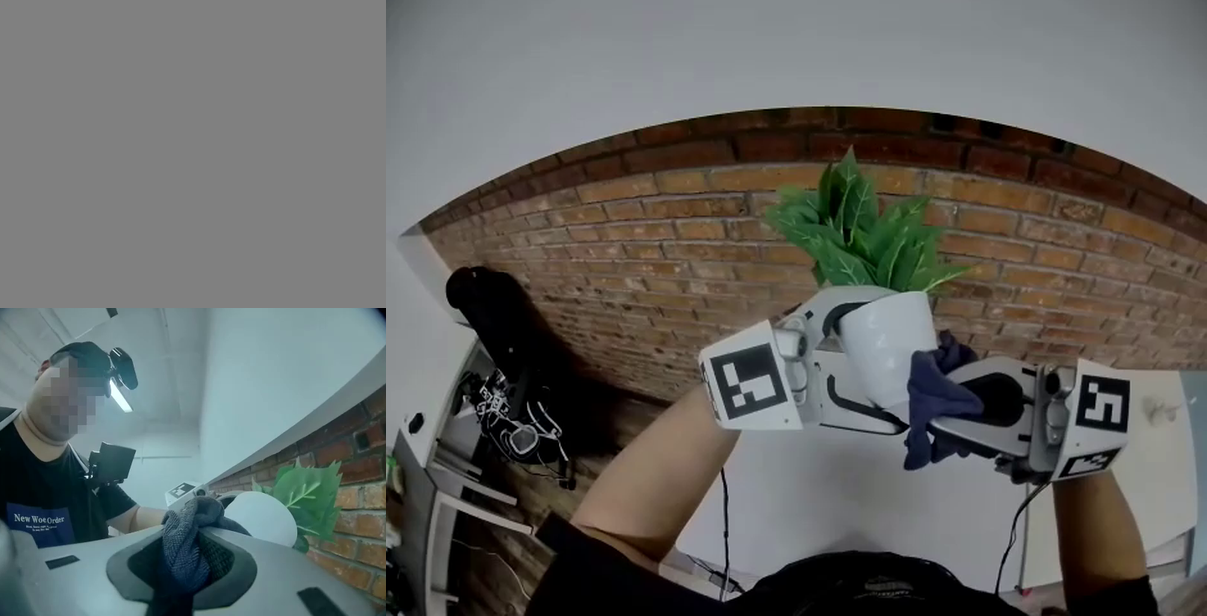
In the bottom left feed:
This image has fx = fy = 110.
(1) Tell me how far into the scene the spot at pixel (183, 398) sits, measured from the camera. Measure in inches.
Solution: Looks like 88.2 in.
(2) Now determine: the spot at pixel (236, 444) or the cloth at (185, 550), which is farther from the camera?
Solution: I'd go with the spot at pixel (236, 444).
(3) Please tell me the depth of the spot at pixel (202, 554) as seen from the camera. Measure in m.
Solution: Its depth is about 0.077 m.
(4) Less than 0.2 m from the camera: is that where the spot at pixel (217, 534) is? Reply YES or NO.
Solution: YES.
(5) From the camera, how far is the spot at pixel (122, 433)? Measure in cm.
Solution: Its depth is about 297.7 cm.
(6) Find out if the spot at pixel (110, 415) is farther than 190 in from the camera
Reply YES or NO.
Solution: NO.
